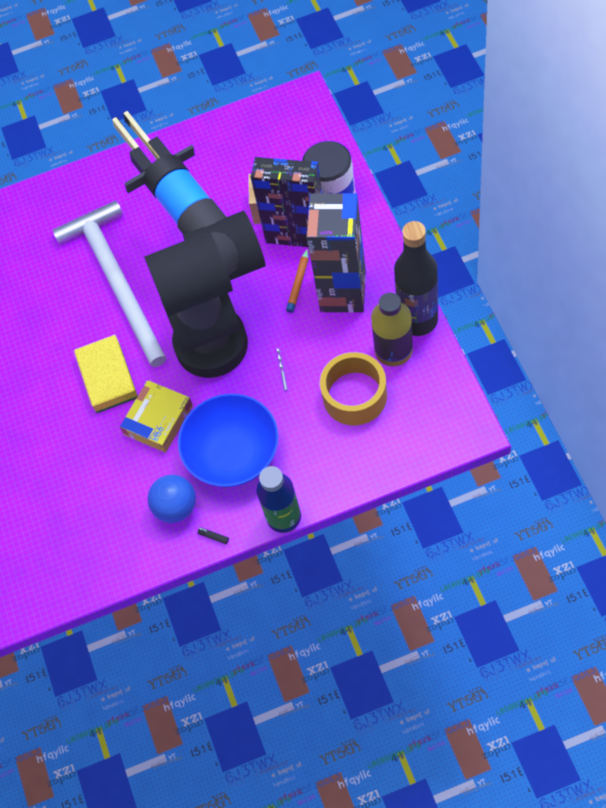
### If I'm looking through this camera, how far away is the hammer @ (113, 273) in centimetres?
193

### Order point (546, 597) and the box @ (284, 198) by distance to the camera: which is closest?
box @ (284, 198)

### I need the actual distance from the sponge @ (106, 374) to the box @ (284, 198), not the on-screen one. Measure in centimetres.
36

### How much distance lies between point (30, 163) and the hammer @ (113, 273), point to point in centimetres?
140

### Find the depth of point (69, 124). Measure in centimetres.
325

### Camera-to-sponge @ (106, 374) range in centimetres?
186

